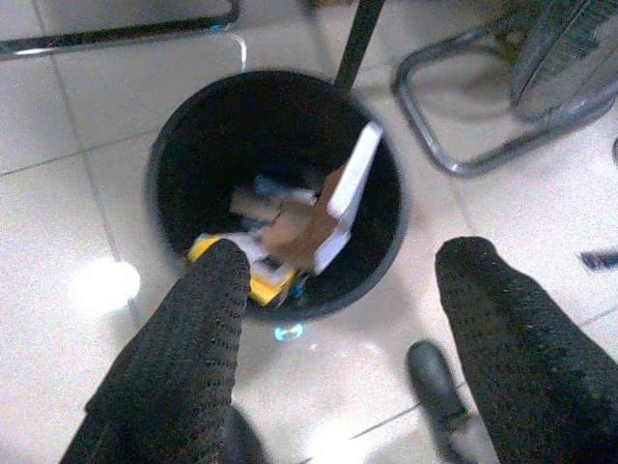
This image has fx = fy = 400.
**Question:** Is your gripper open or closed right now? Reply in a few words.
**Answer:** It is open.

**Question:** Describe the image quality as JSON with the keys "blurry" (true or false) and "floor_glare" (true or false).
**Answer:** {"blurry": true, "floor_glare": true}

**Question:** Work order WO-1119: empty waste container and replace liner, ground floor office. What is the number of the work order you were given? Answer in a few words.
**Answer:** WO-1119

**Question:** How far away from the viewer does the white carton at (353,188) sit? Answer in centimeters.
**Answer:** 36.5 centimeters

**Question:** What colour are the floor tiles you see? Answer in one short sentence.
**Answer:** The floor tiles are white.

